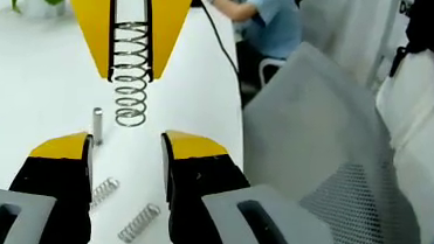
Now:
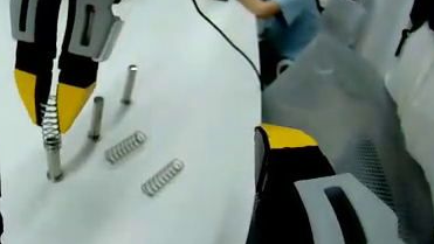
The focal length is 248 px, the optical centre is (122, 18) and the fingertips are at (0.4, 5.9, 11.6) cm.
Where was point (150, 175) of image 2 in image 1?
[126, 222]
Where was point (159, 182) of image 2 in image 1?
[136, 228]
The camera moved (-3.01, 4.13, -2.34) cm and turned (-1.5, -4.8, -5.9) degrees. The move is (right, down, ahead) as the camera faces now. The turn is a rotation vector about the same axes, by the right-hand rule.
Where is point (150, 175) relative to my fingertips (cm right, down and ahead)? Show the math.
Match in image 1: (126, 222)
Lens distortion: too large to triangulate
Depth ≈ 22.4 cm
Right of the camera ≈ 3.0 cm
Down from the camera ≈ 16.7 cm
Offset = (right, down, depth) - fingertips = (3.0, 16.7, 22.4) - (0.4, 5.9, 11.6) = (2.6, 10.8, 10.8) cm
Between the fingers? no
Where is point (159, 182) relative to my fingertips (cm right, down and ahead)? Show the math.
Match in image 1: (136, 228)
Lens distortion: too large to triangulate
Depth ≈ 21.3 cm
Right of the camera ≈ 3.8 cm
Down from the camera ≈ 16.9 cm
Offset = (right, down, depth) - fingertips = (3.8, 16.9, 21.3) - (0.4, 5.9, 11.6) = (3.4, 11.0, 9.7) cm
Between the fingers? no
